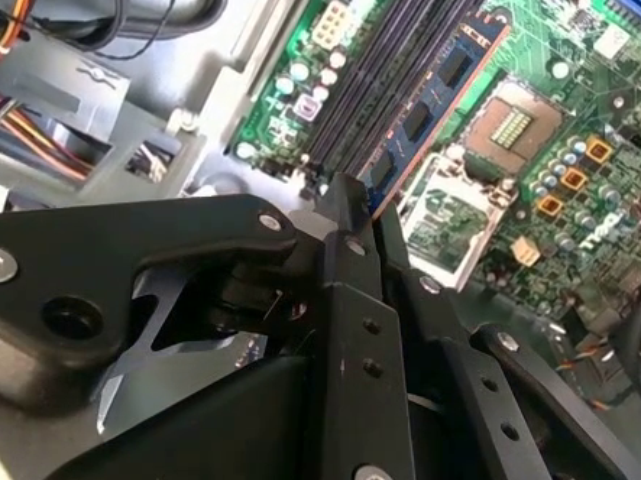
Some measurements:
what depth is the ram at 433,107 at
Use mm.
around 146 mm

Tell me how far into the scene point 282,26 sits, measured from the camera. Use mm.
around 273 mm

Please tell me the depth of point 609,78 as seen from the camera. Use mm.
around 271 mm

